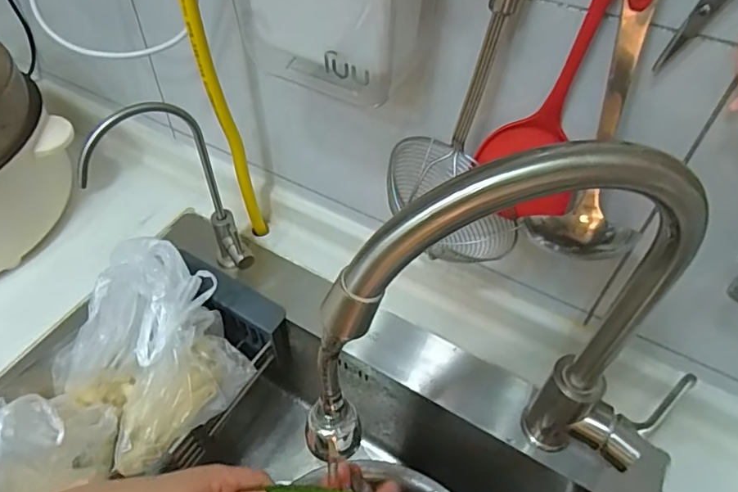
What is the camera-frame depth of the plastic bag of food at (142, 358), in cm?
56.4
